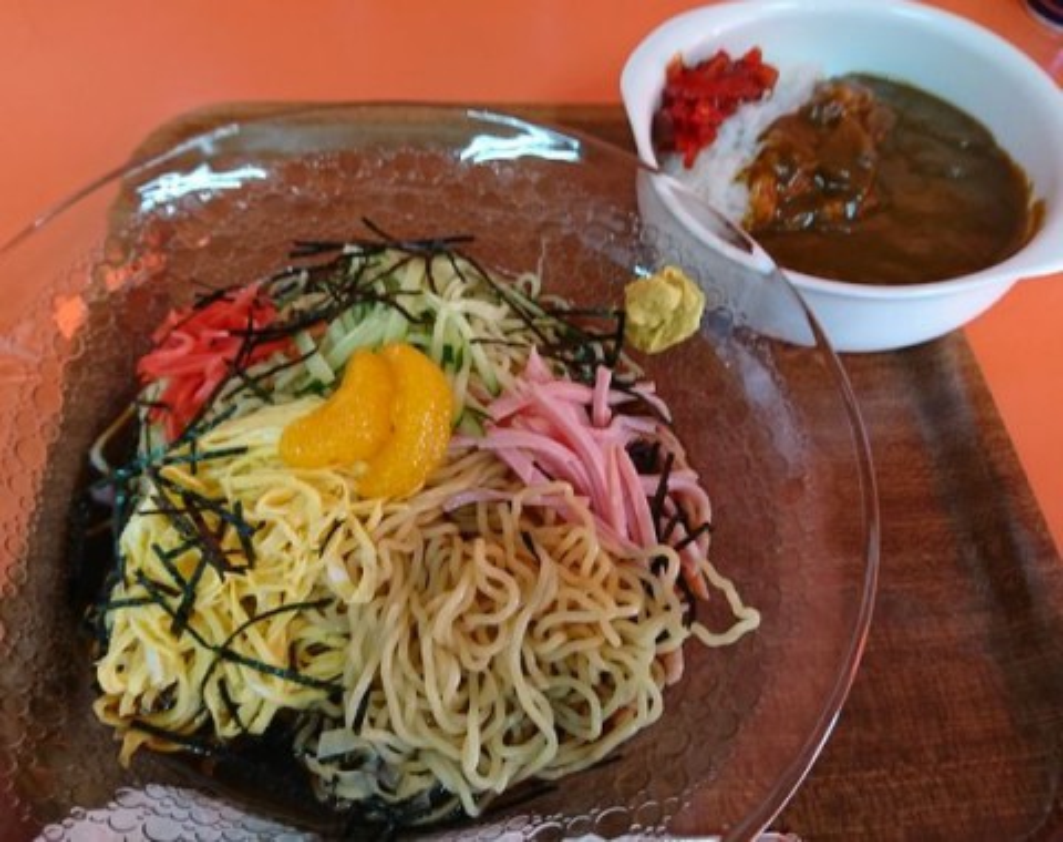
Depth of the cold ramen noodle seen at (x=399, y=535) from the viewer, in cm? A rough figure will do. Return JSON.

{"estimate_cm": 42}

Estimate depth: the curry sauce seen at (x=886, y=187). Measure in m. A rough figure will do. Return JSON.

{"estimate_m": 0.52}

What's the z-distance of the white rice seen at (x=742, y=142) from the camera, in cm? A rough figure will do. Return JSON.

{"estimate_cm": 52}

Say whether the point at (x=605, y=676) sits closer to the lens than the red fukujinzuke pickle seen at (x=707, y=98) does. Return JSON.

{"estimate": true}

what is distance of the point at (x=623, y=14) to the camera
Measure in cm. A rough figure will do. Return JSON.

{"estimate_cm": 65}

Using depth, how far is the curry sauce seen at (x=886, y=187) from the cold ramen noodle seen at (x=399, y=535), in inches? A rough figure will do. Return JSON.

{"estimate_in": 8}

